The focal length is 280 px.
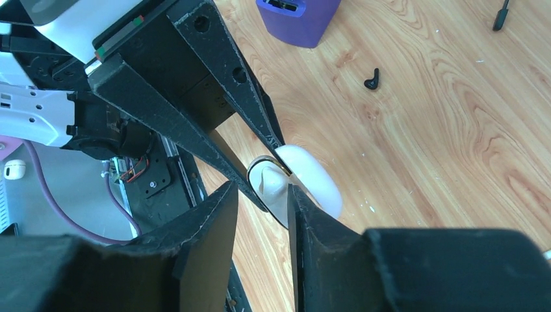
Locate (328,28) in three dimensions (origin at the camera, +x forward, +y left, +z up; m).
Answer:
(0.414, -0.083, 0.187)

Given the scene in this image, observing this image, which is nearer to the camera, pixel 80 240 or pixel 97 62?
pixel 80 240

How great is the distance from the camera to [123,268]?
43mm

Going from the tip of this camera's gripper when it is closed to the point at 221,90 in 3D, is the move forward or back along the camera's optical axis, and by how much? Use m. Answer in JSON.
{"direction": "forward", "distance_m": 0.037}

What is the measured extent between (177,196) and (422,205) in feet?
1.197

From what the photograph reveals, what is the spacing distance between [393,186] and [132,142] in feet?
1.306

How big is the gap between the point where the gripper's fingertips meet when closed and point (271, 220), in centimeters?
26.0

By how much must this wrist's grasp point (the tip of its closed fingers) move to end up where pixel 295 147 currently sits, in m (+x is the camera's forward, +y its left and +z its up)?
(0.002, -0.018, 0.022)

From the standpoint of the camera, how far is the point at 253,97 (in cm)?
15.8

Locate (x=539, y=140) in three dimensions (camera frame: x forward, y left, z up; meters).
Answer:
(0.298, -0.288, 0.015)

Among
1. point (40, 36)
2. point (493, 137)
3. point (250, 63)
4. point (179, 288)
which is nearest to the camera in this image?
point (179, 288)

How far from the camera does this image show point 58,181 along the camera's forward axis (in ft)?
1.940

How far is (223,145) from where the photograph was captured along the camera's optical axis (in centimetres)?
19.3

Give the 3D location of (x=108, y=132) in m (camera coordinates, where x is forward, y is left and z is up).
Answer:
(0.389, 0.230, 0.030)

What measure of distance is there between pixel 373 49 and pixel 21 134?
0.464 metres

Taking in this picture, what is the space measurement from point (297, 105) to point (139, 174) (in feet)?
0.996

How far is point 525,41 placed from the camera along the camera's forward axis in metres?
0.318

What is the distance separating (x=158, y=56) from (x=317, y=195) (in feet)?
0.362

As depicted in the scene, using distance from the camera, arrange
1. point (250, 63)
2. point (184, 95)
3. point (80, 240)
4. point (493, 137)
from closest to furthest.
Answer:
point (80, 240), point (184, 95), point (493, 137), point (250, 63)

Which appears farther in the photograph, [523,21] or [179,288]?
[523,21]

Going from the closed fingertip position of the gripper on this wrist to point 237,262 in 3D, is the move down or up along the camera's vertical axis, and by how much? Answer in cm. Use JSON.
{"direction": "down", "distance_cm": 14.1}

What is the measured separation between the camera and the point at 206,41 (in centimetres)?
13.6

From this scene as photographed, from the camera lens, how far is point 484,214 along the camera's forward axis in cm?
30.5

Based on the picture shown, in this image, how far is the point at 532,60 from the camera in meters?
0.312

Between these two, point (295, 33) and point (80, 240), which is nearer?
point (80, 240)

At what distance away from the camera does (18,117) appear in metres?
0.321

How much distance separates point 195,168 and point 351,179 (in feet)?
0.837
